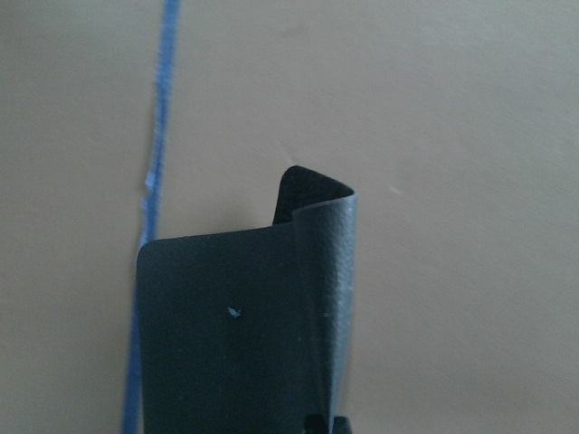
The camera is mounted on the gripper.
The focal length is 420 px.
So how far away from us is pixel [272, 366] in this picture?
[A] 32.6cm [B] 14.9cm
[B]
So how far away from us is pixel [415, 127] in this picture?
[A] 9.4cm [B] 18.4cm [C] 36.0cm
[B]
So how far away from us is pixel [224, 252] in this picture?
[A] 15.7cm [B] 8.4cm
[A]
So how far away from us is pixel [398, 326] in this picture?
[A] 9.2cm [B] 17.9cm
[B]
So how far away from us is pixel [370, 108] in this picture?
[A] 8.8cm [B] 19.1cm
[B]
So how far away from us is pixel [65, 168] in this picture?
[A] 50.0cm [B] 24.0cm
[B]
